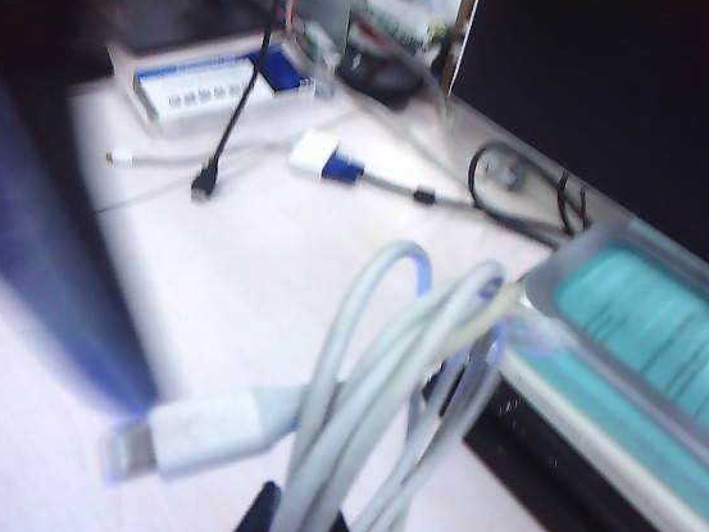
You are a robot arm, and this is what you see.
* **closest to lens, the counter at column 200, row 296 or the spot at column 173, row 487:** the spot at column 173, row 487
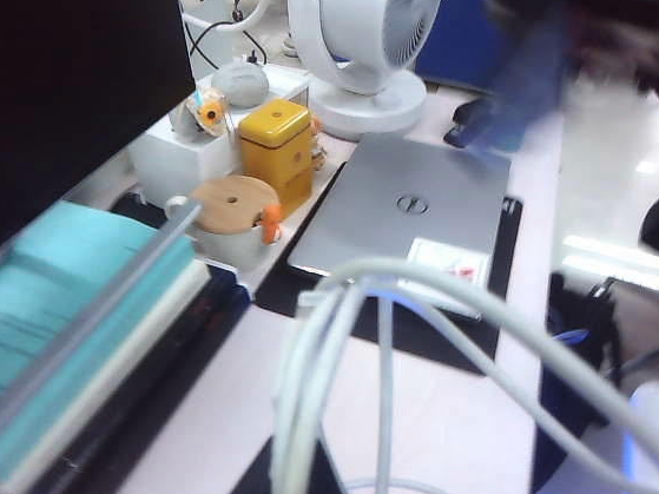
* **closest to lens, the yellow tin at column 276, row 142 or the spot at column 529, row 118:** the spot at column 529, row 118
